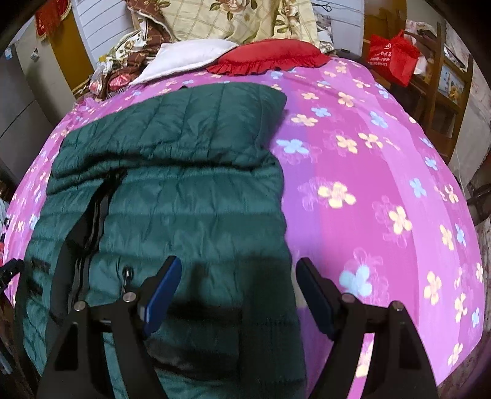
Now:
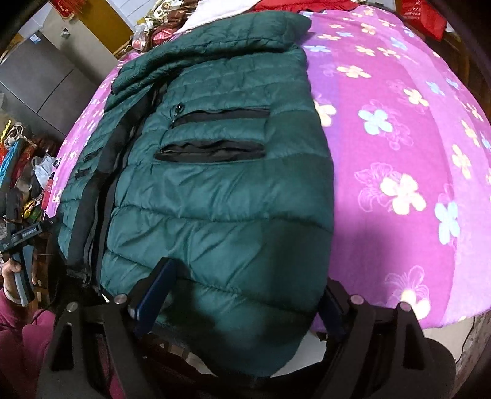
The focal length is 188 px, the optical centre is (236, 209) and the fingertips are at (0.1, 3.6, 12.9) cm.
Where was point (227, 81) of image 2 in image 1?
[182, 231]
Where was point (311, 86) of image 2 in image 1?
[287, 233]
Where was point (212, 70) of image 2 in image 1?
[162, 193]
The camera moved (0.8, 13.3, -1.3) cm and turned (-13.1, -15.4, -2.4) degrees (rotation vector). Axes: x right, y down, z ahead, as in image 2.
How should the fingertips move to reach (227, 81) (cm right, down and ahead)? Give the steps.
Match in image 1: (182, 231)
Lens distortion: too large to triangulate
Estimated depth ≈ 18.2 cm
Right of the camera ≈ -1.1 cm
Down from the camera ≈ -15.0 cm
From the fingertips = (right, down, depth) - fingertips = (-1.1, -15.0, 18.2) - (0.1, 3.6, 12.9) = (-1.2, -18.6, 5.3) cm
Between the fingers? no
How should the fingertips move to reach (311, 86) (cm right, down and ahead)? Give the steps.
Match in image 1: (287, 233)
Lens distortion: too large to triangulate
Estimated depth ≈ 17.3 cm
Right of the camera ≈ 8.7 cm
Down from the camera ≈ -14.5 cm
From the fingertips = (right, down, depth) - fingertips = (8.7, -14.5, 17.3) - (0.1, 3.6, 12.9) = (8.6, -18.1, 4.4) cm
Between the fingers? no
